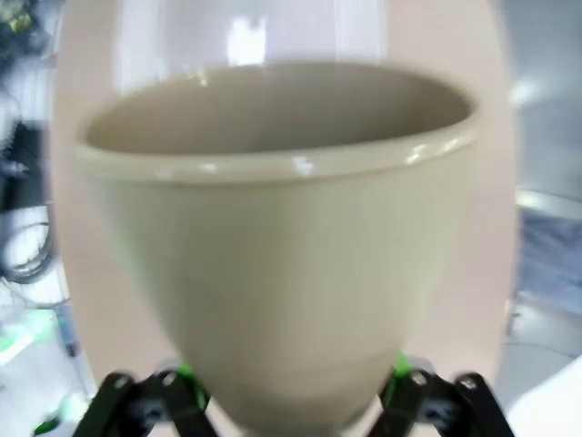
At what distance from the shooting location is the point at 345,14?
0.316 m

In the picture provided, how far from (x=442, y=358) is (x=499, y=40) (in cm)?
47.5

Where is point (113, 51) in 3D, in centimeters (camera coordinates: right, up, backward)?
(-19.0, 18.6, -27.4)

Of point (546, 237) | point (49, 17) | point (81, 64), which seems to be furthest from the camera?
point (546, 237)

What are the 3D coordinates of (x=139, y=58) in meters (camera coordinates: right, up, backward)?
(-0.159, 0.175, -0.282)

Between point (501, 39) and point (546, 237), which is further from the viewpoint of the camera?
point (546, 237)

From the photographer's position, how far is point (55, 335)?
43.2 centimetres

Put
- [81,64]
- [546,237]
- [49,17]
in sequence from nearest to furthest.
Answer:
[81,64] → [49,17] → [546,237]

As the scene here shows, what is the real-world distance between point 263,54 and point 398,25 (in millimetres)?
172

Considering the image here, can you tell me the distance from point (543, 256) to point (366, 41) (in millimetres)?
696

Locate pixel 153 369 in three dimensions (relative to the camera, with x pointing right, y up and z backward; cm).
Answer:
(-16.3, -16.3, -33.4)

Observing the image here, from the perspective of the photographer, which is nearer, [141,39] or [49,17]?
[141,39]

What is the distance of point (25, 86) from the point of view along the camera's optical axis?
36.1 centimetres

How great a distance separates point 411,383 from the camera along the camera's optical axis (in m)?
0.087

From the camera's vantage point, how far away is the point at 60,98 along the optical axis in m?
0.268

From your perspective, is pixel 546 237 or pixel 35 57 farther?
pixel 546 237

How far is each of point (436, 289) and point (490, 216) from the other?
12.7 centimetres

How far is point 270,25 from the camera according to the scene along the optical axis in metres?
0.303

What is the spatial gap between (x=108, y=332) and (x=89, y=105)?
0.248m

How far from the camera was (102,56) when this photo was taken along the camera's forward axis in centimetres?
27.2

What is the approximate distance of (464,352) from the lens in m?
0.425

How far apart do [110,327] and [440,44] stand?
52.0cm

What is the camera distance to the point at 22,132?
0.363 metres
